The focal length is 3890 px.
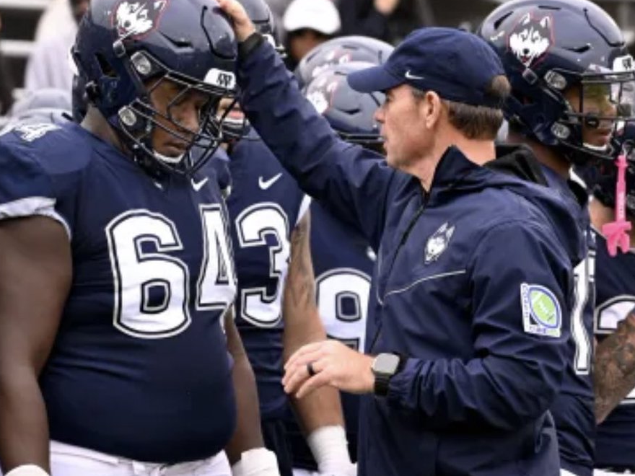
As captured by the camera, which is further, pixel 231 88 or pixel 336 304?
pixel 336 304

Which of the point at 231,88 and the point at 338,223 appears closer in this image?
the point at 231,88

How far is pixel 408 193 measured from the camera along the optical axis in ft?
30.2

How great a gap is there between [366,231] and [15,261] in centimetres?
160

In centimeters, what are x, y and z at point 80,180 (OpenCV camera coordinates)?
(-51, -12, 834)

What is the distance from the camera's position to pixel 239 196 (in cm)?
1088

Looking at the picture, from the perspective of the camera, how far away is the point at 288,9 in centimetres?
1763

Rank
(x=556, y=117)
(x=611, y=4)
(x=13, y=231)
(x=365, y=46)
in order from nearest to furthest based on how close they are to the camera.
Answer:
(x=13, y=231)
(x=556, y=117)
(x=365, y=46)
(x=611, y=4)

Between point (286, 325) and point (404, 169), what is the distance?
6.58 feet

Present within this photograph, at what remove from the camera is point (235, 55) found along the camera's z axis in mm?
8923

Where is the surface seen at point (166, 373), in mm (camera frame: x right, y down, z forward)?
(-330, 297, 8484)

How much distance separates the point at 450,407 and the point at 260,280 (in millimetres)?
2613

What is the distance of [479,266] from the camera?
8.37 meters

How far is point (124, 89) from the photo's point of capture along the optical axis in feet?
28.4

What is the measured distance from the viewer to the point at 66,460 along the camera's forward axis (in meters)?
8.36

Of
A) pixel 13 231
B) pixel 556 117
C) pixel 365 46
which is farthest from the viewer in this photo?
pixel 365 46

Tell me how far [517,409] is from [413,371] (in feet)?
0.77

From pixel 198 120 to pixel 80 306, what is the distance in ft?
2.23

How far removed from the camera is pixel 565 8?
431 inches

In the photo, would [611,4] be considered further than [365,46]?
Yes

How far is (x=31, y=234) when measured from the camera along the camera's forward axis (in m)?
8.17

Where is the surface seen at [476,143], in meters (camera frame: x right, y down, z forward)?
(0.37, -0.22, 8.95)

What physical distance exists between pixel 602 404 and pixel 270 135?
5.57 feet
